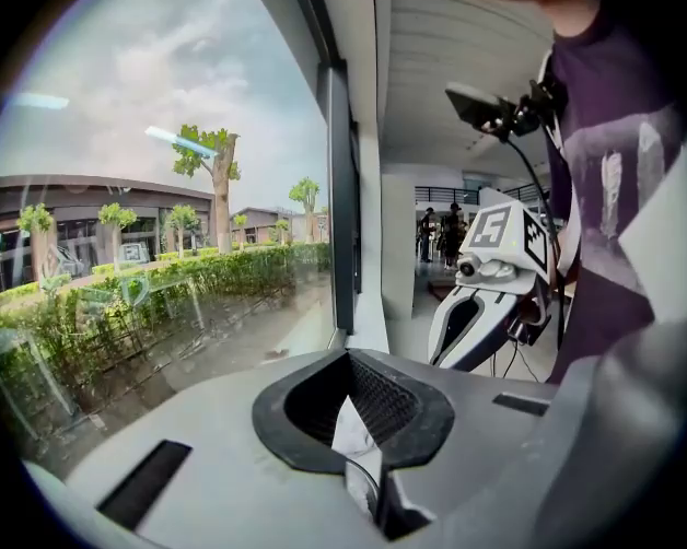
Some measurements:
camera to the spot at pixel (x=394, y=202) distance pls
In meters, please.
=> 1.6 m.
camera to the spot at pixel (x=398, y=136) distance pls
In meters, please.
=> 2.0 m.
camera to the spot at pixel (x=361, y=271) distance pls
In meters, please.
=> 1.8 m.
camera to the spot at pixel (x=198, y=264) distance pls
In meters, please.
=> 0.3 m.
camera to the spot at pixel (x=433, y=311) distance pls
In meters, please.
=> 2.0 m.
